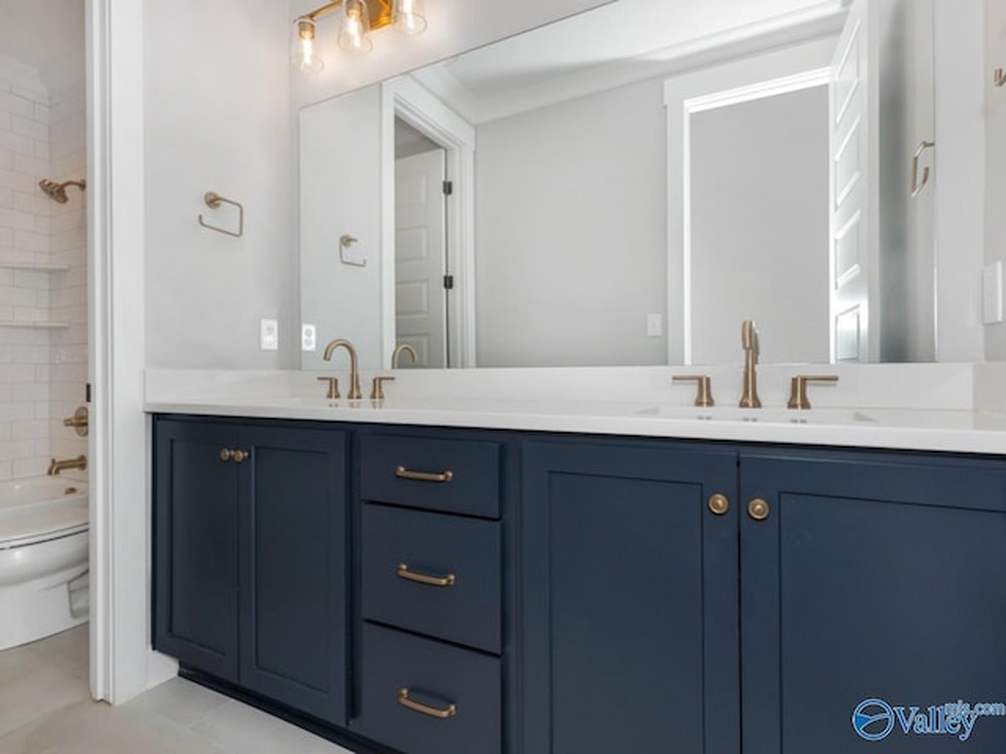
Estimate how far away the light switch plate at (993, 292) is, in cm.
110.9
